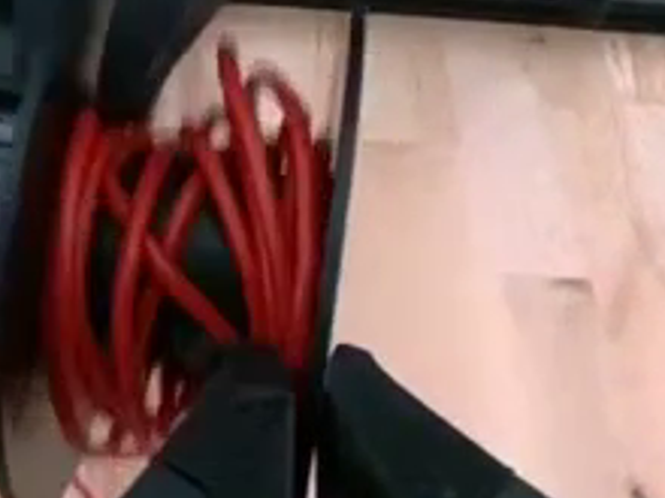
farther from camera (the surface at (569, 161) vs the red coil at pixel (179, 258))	The surface at (569, 161).
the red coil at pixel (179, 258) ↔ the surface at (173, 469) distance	4.2 cm.
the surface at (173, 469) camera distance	7.3 cm.
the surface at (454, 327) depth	40.2 cm.
